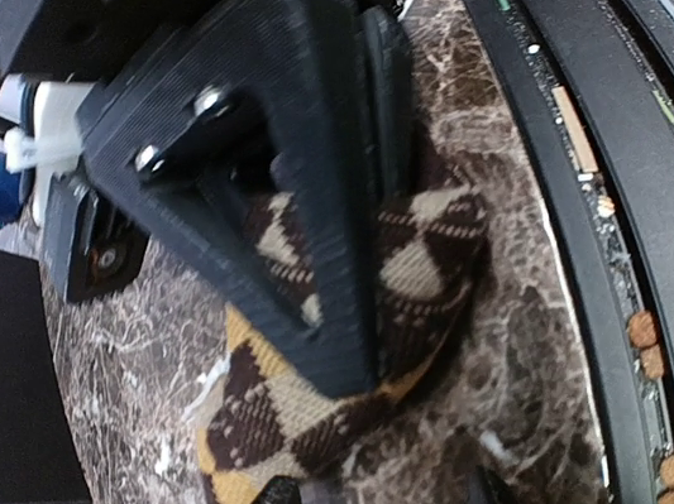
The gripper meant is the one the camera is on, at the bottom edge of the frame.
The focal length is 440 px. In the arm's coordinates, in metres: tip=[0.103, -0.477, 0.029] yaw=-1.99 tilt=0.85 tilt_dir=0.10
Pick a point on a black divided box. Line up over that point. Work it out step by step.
Black divided box: at (34, 494)
Spot straight below the gripper: (415, 480)
Offset right in the image: about -0.211 m
Offset up in the image: about -0.047 m
Image right, in the arm's axes = (cos(yaw), sin(yaw)) = (cos(-1.99), sin(-1.99)) = (-0.407, -0.913)
Image up, in the arm's axes = (-sin(yaw), cos(yaw)) = (0.913, -0.407)
Move = offset right * image right + offset up * image up = -0.211 * (-0.407, -0.913) + (-0.047) * (0.913, -0.407) = (0.043, 0.212) m
Target = tip + move = (0.103, -0.477) + (0.043, 0.212) = (0.146, -0.265) m
Length of the move = sqrt(0.043^2 + 0.212^2) = 0.216 m
Lined up to begin with (within 0.02 m)? 0.216 >= 0.02, so no
